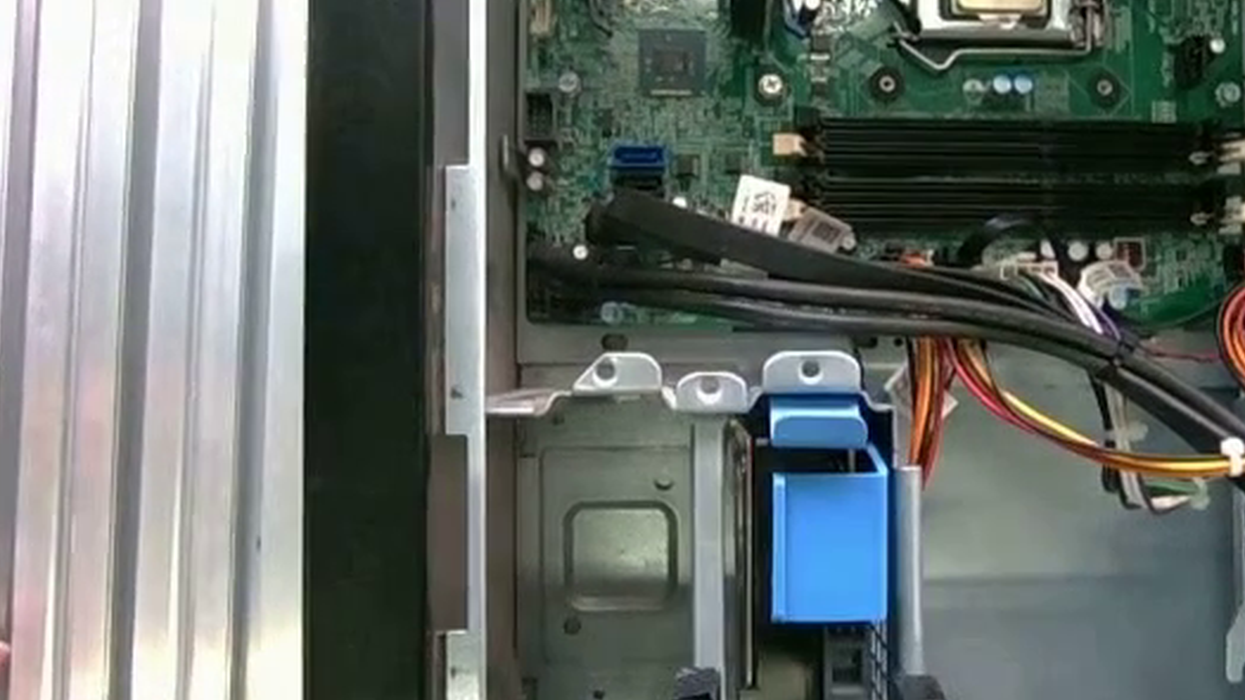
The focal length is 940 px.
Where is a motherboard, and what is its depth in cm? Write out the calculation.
Pixel: (705, 41)
Edge pixels: (525, 39), (1241, 39)
Size in the image = 1241 - 525 = 716 px
Physical size ≈ 24.2 cm
Depth = focal length · physical size / size in the image = 940 · 24.2 / 716 = 31.8 cm
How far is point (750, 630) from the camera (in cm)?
17.0
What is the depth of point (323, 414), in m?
0.145
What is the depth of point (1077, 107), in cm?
31.5
